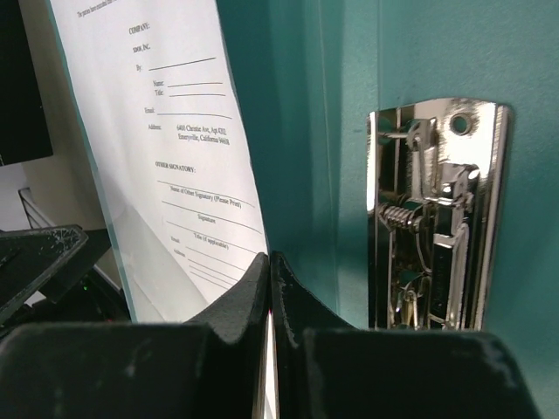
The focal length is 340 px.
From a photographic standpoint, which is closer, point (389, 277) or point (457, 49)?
point (457, 49)

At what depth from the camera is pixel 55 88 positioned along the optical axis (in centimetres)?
29.7

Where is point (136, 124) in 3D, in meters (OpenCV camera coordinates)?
(-0.085, -0.052, 0.205)

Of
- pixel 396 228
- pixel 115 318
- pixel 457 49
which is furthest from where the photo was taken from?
pixel 115 318

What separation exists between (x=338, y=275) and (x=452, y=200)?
5.8 cm

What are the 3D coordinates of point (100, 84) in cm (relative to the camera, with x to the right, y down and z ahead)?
(-11.5, -8.2, 22.1)

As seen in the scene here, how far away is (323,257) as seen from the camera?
0.140 metres

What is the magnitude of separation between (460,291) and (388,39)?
0.076 meters

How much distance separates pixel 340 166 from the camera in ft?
0.394

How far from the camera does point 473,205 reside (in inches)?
3.59

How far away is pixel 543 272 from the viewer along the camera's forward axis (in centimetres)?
8.8

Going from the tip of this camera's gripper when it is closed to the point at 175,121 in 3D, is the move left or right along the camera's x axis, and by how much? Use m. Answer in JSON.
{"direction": "left", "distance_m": 0.050}

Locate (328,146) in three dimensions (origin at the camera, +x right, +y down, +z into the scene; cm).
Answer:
(1.8, -2.3, 12.0)

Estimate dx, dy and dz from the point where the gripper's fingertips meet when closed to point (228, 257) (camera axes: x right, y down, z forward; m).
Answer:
(-0.023, 0.005, 0.036)

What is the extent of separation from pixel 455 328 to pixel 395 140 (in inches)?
2.39

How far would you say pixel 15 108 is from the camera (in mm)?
323

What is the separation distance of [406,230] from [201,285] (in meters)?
0.148

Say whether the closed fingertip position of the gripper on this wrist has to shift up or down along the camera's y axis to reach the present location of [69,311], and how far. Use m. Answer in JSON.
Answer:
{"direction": "down", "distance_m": 0.088}

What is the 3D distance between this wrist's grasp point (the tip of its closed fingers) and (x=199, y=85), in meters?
0.083

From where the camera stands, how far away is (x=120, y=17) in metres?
0.182

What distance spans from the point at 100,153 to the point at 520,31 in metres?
0.263

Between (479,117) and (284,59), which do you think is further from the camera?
(284,59)

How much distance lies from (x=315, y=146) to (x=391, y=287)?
56 mm

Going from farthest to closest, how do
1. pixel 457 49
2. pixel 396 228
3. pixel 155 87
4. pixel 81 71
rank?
pixel 81 71
pixel 155 87
pixel 396 228
pixel 457 49

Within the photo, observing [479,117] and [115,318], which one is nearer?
[479,117]

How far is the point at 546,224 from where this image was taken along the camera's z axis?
0.084m

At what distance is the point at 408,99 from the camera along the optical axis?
96mm
